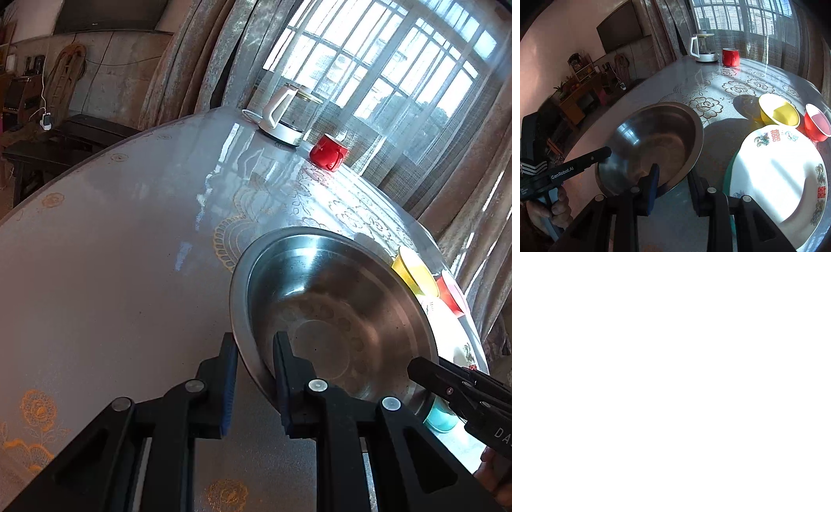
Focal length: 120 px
Please identify which of the large steel basin at (656,139) and point (679,52) is nearest the camera. Tell me briefly.
Answer:
Looks like the large steel basin at (656,139).
Please identify which of point (633,145) and the red mug at (731,57) is nearest the camera. Tell me briefly.
Answer:
Looks like point (633,145).
Please identify which of point (725,121) and point (679,97) is nearest the camera. Tell me briefly.
Answer:
Looks like point (725,121).
